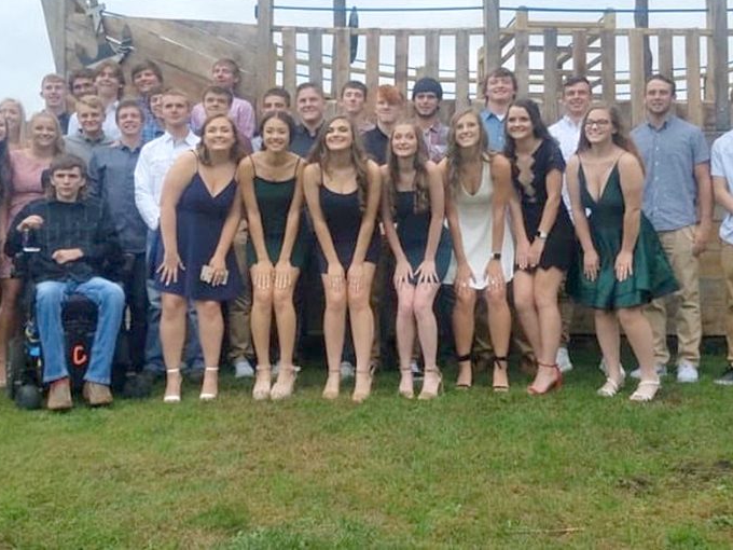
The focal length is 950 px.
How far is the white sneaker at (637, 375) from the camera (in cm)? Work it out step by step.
Edge pixels: (629, 373), (668, 373)
Actual span parallel to the image plane ≈ 23.8 cm
Span in the image = 668 - 629 = 39 px
Depth = focal length * actual span / span in the image = 950 * 23.8 / 39 = 579.7 cm
